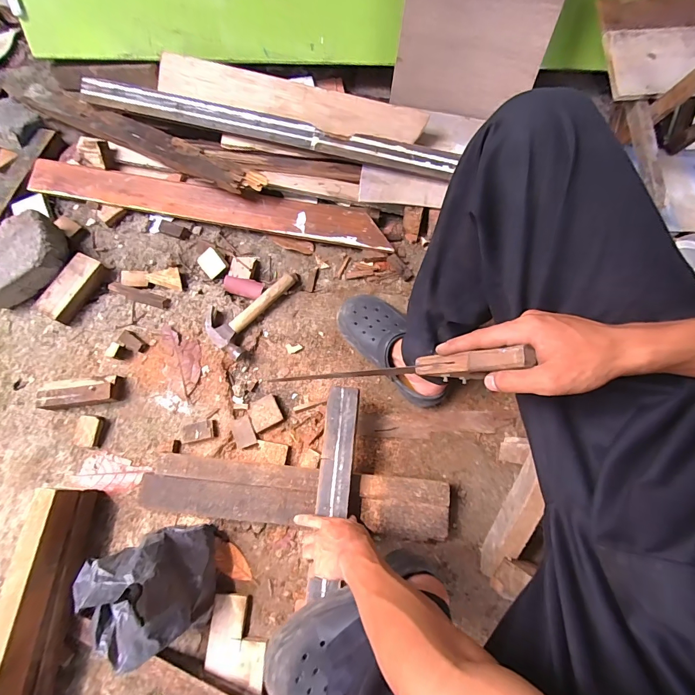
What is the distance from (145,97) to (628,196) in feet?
3.159

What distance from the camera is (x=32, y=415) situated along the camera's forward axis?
755 millimetres

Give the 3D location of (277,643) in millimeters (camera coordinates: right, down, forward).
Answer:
(-93, 395, 492)

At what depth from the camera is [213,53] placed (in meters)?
0.908

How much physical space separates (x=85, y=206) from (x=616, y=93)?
1.215 m

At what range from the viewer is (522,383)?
1.045 ft

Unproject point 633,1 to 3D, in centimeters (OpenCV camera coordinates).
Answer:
(62.8, -75.9, 80.8)

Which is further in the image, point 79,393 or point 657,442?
point 79,393

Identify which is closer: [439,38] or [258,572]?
[258,572]

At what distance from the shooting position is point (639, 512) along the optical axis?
298 mm

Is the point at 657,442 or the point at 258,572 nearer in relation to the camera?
the point at 657,442

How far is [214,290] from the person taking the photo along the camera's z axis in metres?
0.837

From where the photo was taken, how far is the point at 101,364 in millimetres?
784

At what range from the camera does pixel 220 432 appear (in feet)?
2.441

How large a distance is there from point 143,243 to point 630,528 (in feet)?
3.260

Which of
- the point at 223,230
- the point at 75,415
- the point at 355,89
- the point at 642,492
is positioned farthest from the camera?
the point at 355,89

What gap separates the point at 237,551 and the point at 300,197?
0.754 meters

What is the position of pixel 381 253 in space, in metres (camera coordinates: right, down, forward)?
(0.077, -0.210, 0.825)

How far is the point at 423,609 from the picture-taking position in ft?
1.066

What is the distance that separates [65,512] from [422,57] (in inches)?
46.51

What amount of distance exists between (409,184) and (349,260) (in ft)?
0.701

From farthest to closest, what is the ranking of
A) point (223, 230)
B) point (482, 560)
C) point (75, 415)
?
point (223, 230) > point (75, 415) > point (482, 560)

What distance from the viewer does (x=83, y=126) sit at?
0.876 metres
